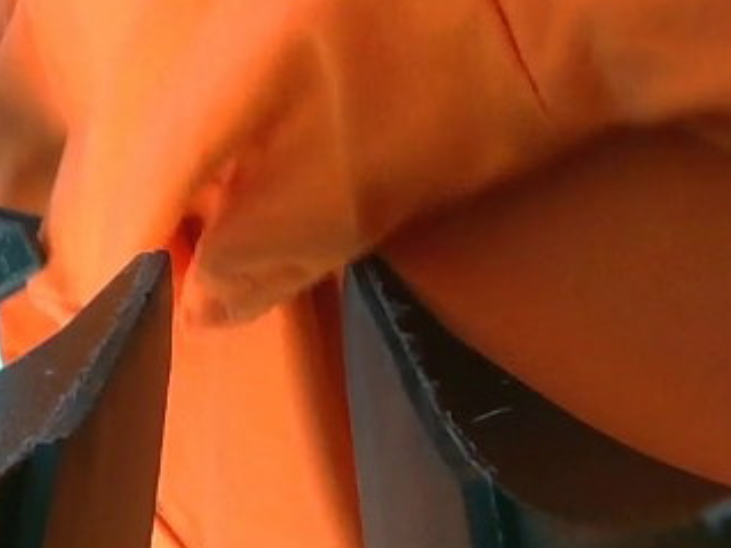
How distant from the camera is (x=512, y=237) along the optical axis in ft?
0.45

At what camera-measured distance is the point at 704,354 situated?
4.76 inches

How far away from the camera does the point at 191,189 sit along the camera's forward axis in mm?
172

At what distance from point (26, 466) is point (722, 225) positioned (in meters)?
0.09

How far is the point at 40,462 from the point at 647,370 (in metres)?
0.08

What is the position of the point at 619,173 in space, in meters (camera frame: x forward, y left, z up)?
(0.126, -0.034, 0.014)

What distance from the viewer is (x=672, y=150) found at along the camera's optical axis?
121 millimetres

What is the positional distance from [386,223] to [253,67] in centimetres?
3.7

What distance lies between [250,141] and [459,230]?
4.5 centimetres

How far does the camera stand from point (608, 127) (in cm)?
12.4

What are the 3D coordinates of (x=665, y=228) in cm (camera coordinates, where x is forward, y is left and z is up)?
(12.3, -3.9, 0.6)

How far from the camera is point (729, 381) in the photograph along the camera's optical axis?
0.391 ft

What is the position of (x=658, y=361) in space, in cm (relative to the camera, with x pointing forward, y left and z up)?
(12.4, -3.9, -1.2)

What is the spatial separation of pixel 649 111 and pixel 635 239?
18mm

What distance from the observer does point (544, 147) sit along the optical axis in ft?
0.42

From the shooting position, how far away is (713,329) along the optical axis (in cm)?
12.0

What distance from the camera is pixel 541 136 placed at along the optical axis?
12.9 centimetres
